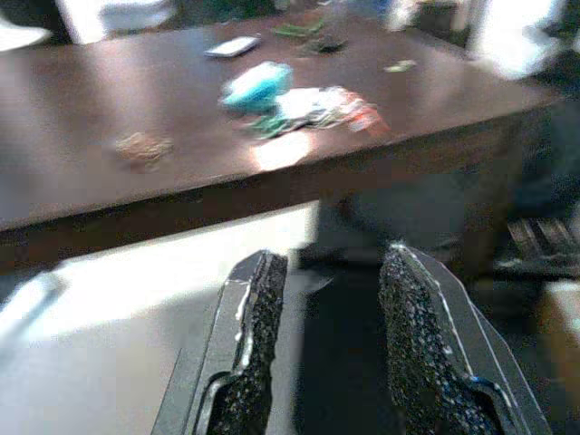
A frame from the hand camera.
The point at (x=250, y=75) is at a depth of 0.430 m.
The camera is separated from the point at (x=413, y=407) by 0.078 m.
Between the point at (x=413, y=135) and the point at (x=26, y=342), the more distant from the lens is the point at (x=26, y=342).
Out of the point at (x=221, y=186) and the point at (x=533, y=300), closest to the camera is the point at (x=221, y=186).
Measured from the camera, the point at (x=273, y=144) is 0.373 m away.
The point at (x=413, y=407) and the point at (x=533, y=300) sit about 1.005 m from each other.
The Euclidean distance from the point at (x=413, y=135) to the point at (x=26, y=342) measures 1.046 m.
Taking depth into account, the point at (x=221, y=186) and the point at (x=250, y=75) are 0.165 m apart.
